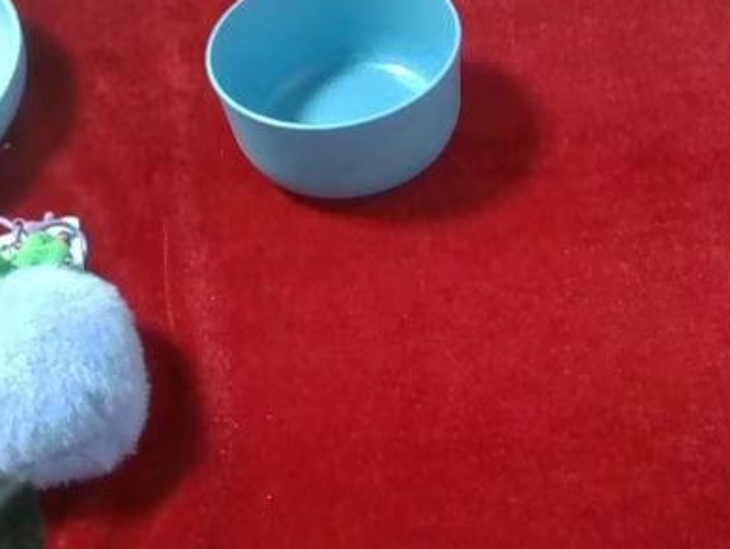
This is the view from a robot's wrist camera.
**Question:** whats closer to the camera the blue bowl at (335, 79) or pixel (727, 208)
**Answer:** pixel (727, 208)

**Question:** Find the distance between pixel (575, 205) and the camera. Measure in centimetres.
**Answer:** 50.6

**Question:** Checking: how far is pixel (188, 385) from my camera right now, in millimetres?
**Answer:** 467

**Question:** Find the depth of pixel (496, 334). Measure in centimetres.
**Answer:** 46.4

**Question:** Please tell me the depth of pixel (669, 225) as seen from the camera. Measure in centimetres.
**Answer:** 49.1

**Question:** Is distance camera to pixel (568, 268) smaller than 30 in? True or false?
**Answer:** True

